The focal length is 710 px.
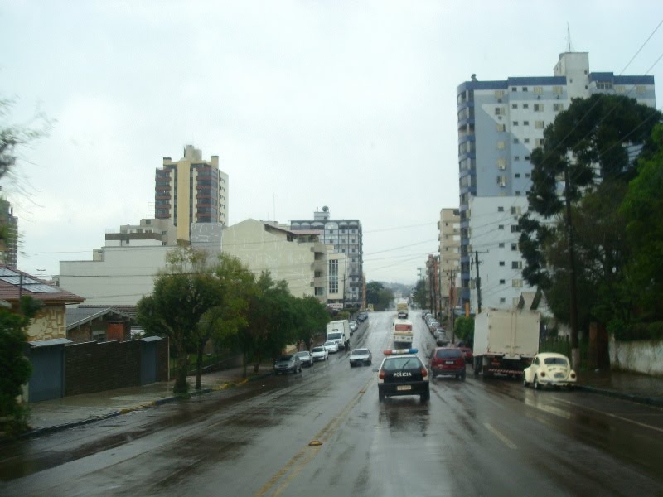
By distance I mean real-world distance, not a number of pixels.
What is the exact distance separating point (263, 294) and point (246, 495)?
3967 cm

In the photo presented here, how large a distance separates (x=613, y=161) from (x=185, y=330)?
99.1ft

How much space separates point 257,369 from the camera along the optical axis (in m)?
50.7

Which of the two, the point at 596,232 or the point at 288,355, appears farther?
the point at 288,355

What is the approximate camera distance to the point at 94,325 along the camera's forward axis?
1544 inches

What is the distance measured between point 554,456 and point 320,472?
152 inches

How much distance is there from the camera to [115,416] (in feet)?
72.4

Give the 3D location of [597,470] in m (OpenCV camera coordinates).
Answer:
(3.83, 3.20, 10.21)

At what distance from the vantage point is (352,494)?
29.6ft

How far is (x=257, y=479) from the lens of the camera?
10.2m

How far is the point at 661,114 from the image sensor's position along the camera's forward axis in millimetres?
46406

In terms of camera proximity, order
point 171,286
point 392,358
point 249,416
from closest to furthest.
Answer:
1. point 249,416
2. point 392,358
3. point 171,286

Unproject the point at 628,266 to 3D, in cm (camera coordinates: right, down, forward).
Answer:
(1393, 84, 3319)

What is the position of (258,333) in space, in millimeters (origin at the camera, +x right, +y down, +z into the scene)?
(-4830, 5658, 47156)

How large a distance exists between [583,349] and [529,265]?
10.7 meters

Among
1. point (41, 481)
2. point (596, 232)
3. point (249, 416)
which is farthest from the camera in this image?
point (596, 232)

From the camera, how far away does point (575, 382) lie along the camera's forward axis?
29.0m

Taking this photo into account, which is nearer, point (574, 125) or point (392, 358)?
point (392, 358)

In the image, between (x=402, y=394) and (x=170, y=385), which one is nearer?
(x=402, y=394)

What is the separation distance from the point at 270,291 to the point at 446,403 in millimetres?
29967

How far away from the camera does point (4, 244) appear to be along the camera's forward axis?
1523 cm

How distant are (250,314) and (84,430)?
2869 cm

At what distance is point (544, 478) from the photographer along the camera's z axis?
31.8ft
